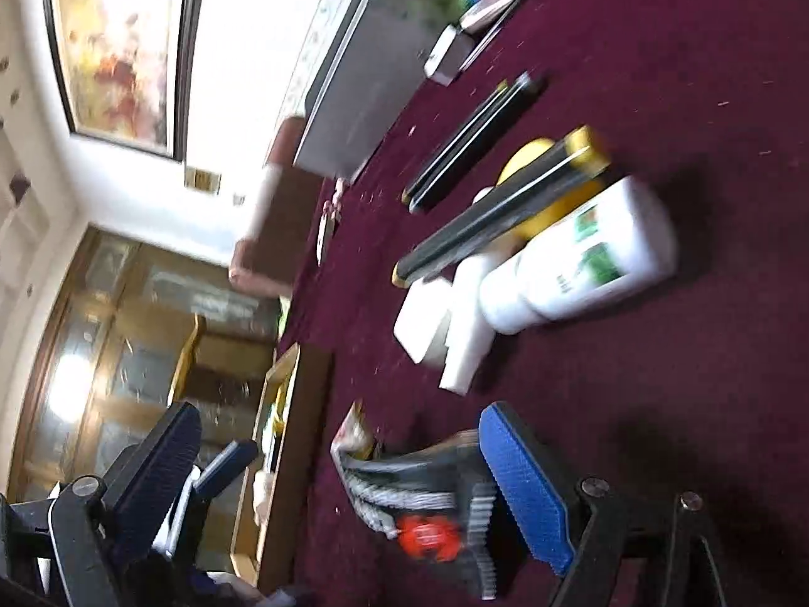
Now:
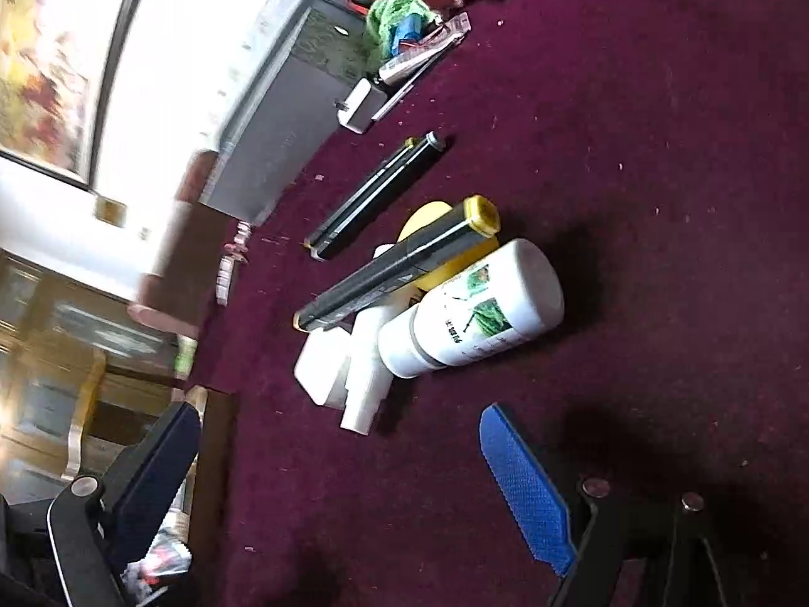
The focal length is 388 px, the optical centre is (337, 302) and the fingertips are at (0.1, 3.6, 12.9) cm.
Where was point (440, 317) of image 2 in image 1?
[548, 266]
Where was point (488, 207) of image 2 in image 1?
[595, 139]
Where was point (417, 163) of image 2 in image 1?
[512, 107]
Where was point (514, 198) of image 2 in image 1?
[617, 137]
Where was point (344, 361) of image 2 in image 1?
[444, 315]
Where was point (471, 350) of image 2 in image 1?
[580, 301]
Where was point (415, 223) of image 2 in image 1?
[516, 164]
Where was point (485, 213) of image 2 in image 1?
[592, 145]
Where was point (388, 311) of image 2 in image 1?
[490, 260]
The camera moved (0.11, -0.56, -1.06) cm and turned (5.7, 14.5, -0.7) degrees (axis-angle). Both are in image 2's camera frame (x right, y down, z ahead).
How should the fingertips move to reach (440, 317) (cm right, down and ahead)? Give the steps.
In image 1: (548, 266)
Lens distortion: too large to triangulate
Depth ≈ 14.1 cm
Right of the camera ≈ 3.9 cm
Down from the camera ≈ 0.6 cm
Offset = (right, down, depth) - fingertips = (3.9, 0.6, 14.1) - (0.1, 3.6, 12.9) = (3.8, -3.0, 1.2) cm
If I closed now, would that point be between the fingertips? no
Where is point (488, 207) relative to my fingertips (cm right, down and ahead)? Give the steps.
In image 1: (595, 139)
Lens distortion: too large to triangulate
Depth ≈ 12.1 cm
Right of the camera ≈ 5.1 cm
Down from the camera ≈ -3.2 cm
Offset = (right, down, depth) - fingertips = (5.1, -3.2, 12.1) - (0.1, 3.6, 12.9) = (5.0, -6.8, -0.8) cm
If I closed now, would that point be between the fingertips? no
